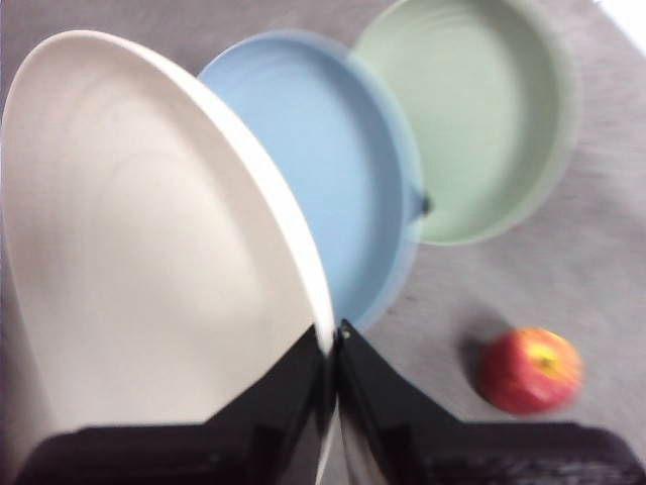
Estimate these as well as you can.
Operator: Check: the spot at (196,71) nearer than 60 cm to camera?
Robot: Yes
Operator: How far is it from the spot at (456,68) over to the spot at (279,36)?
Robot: 17.6 cm
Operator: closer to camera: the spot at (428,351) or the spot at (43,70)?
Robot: The spot at (43,70)
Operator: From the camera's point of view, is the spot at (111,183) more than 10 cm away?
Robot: Yes
